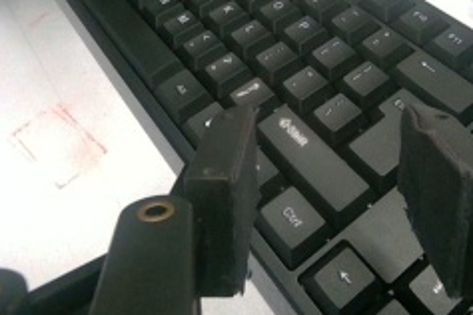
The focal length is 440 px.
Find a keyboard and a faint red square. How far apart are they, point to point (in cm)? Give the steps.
Keyboard: pixel (268, 26), depth ≈ 19.5 cm
Faint red square: pixel (56, 144), depth ≈ 18.7 cm
Offset in the image plane ≈ 10.5 cm
Depth offset = 19.5 - 18.7 = 0.8 cm
Straight-line distance = √(offset in the image plane² + depth offset²) = √(10.5² + 0.8²) = 10.5 cm
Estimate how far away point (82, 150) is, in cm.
18.4
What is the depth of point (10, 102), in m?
0.20
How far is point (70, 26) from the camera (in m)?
0.23
